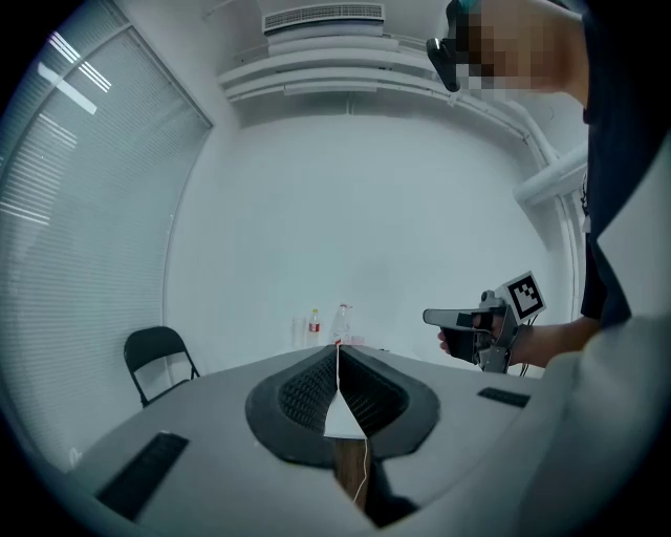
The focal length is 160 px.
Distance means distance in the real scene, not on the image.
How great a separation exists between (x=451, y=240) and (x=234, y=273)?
1.522m

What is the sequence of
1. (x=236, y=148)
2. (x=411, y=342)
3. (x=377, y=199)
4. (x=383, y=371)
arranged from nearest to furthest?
(x=383, y=371) → (x=411, y=342) → (x=377, y=199) → (x=236, y=148)

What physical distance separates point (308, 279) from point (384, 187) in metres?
0.819

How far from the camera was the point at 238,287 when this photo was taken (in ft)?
3.204

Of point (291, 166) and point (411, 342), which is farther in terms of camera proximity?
point (291, 166)

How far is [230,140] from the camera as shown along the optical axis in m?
1.123

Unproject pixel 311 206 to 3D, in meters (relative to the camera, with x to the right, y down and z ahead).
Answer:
(-0.170, -0.420, 1.027)

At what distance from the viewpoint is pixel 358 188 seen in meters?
1.027

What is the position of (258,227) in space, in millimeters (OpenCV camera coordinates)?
(-552, -287, 1029)

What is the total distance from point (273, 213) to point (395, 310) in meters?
1.040

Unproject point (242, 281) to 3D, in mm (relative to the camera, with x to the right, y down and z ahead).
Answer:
(-640, 94, 981)

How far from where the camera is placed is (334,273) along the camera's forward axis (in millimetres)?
956

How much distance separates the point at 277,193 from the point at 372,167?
2.404 ft

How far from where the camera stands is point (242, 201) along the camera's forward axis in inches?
42.09

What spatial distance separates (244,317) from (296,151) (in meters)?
1.331

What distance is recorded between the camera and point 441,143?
1.063 meters

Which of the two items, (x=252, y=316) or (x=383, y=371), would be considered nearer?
(x=383, y=371)

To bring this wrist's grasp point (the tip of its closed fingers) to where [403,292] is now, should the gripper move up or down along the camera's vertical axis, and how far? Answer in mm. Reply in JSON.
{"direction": "down", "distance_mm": 96}

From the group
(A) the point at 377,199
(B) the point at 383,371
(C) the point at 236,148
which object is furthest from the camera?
(C) the point at 236,148

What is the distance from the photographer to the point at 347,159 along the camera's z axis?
1.069 metres

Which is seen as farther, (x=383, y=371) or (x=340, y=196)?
(x=340, y=196)

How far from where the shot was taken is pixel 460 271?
915mm

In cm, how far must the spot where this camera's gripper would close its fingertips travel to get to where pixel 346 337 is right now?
80.7

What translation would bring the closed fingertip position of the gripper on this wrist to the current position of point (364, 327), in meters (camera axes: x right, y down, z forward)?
(0.156, 0.306, 0.794)

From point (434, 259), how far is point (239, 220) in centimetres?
139.8

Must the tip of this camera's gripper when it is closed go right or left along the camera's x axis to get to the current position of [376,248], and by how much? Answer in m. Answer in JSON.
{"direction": "right", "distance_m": 0.241}

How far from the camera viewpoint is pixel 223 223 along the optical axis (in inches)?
41.45
